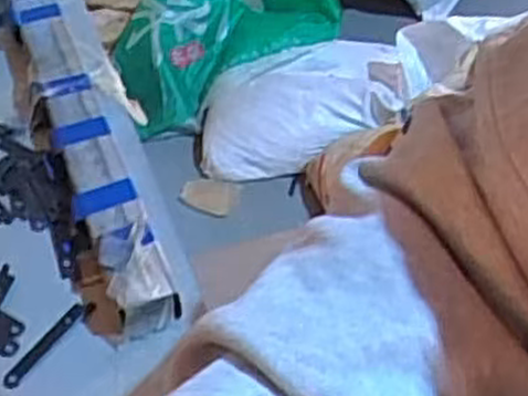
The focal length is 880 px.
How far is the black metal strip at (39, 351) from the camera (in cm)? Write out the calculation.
Edge pixels: (83, 304), (5, 387)
Real size ≈ 5.3 cm
Apparent size = √((83 - 5)² + (387 - 304)²) = 114 px
Distance from the camera = focal length · real size / apparent size = 880 · 5.3 / 114 = 40.9 cm
